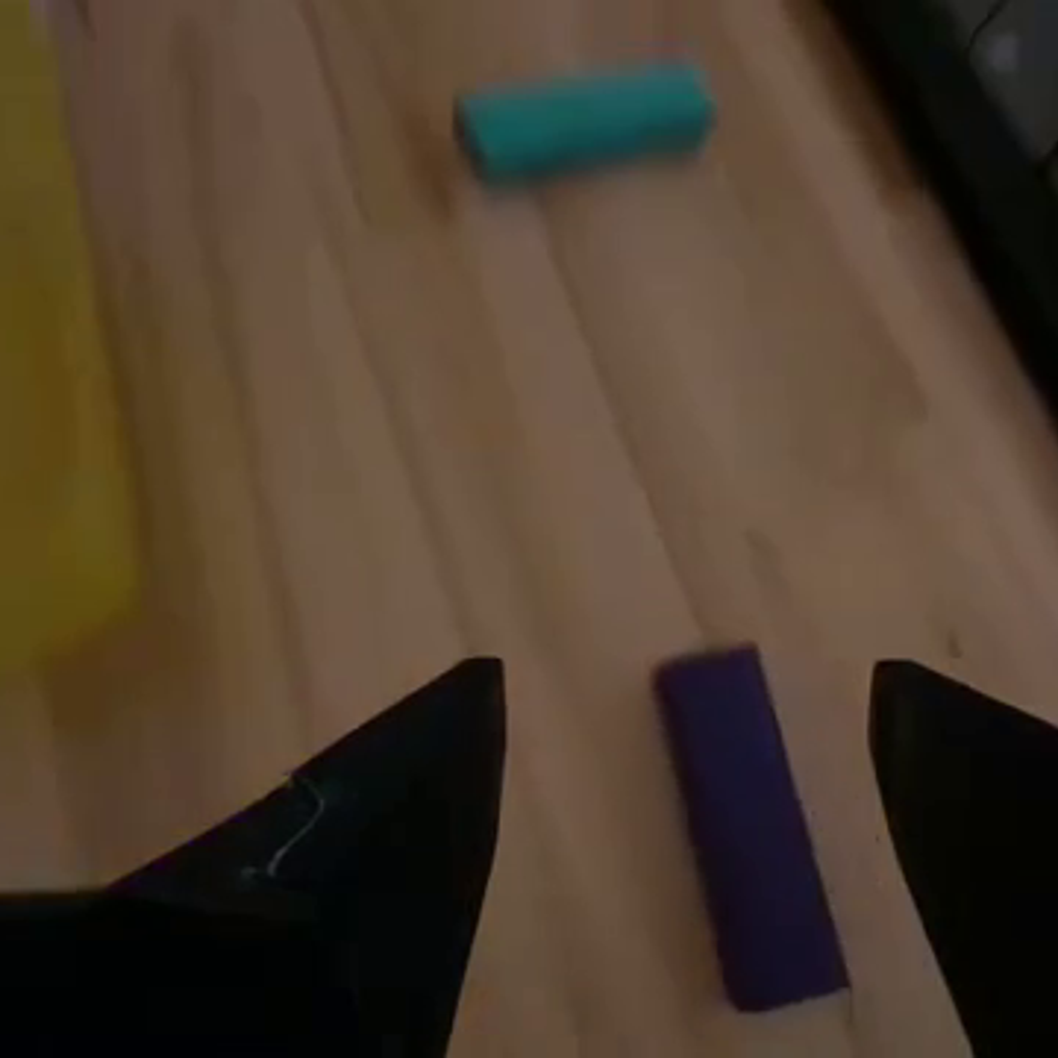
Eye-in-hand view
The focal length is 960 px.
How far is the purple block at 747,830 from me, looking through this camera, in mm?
Its depth is about 208mm.
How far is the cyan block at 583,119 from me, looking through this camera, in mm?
Its depth is about 278mm.
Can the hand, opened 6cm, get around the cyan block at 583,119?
Yep.
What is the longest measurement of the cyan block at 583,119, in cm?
Somewhere around 7.8cm.
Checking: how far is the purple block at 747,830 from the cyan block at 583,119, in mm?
Just about 201mm.
